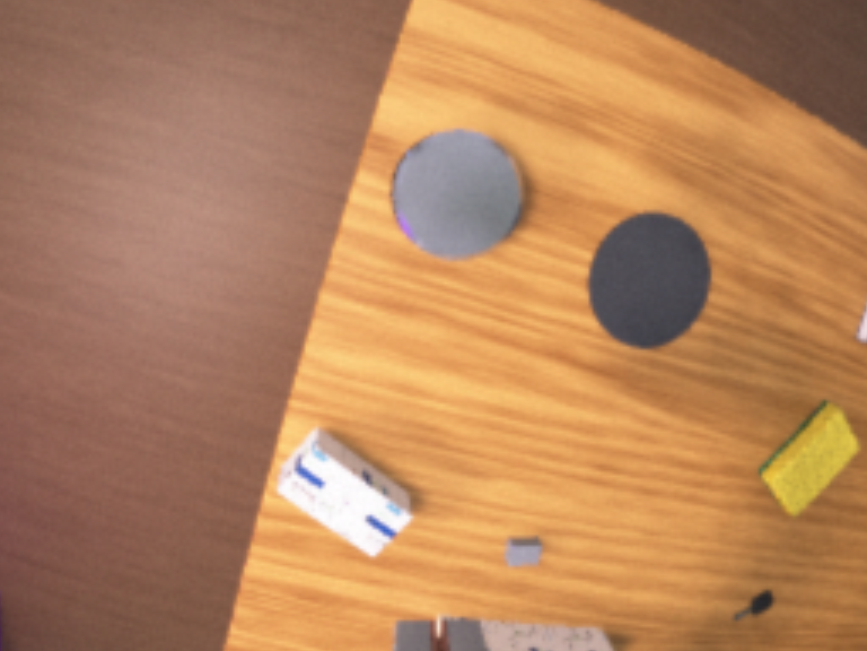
**is the coaster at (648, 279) more right than the gripper fingers
Return JSON.**
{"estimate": true}

**Are my fingertips within 61cm of the spot at (357, 364)? Return JSON.**
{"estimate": true}

**Does the block at (523, 550) lie on the left-hand or right-hand side of the gripper? Return JSON.**
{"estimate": "right"}

**The can: nearer than 20cm to the end effector's fingertips? Return JSON.**
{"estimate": false}

**After going 20cm forward, am I still short of the box at (343, 493)? Return JSON.**
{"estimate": true}

**left or right to line up w/ the box at (343, 493)? Return JSON.**
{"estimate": "left"}

**Measure how far the coaster sits above or below the gripper's centerline in the wrist view. (in cm) Return JSON. Count down as positive.**
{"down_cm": -1.9}

